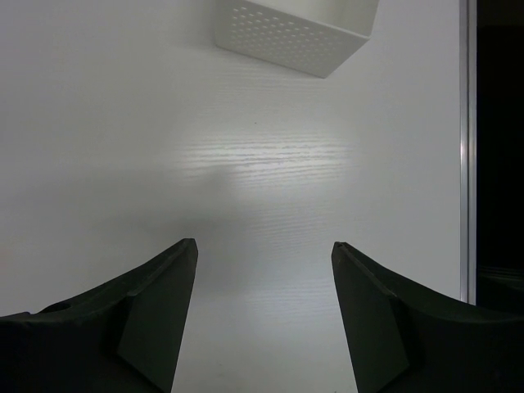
| sideways alignment to the white perforated tray located at column 306, row 36 | right 4 centimeters |
| remaining stroke from the fingertips to the white perforated tray located at column 306, row 36 | 18 centimeters |
